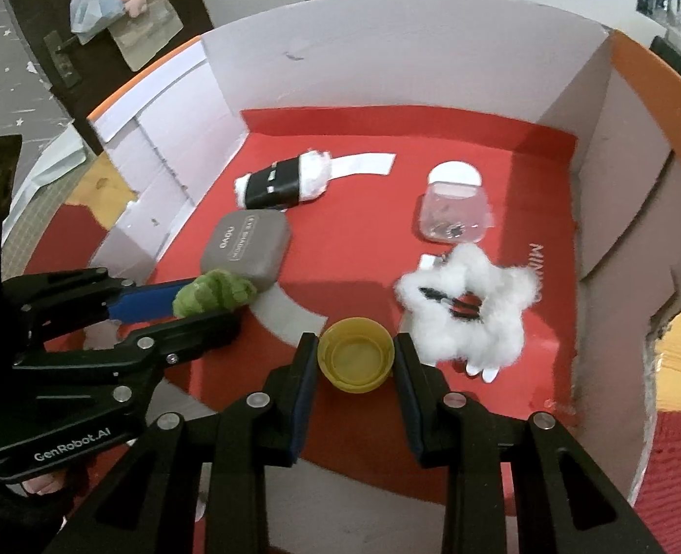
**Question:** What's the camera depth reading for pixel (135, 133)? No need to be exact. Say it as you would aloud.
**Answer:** Fifteen centimetres

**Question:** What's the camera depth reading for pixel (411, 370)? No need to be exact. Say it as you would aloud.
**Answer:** Nine centimetres

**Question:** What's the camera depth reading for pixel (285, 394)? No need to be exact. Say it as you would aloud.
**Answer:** Eight centimetres

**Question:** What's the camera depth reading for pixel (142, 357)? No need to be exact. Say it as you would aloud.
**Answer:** Nine centimetres

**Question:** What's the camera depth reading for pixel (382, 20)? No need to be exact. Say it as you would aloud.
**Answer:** Twelve centimetres

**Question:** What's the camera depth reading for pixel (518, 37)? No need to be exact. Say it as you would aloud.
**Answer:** Ten centimetres

